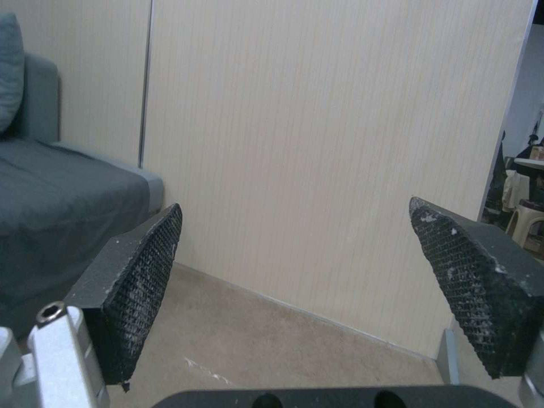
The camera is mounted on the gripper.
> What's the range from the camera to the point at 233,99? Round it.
102 centimeters
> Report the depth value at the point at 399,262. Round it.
97 centimeters
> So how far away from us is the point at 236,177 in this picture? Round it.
107 centimeters
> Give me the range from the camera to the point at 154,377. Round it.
70 centimeters
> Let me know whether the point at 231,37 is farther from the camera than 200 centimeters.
no
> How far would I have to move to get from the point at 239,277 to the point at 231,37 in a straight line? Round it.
70 centimeters
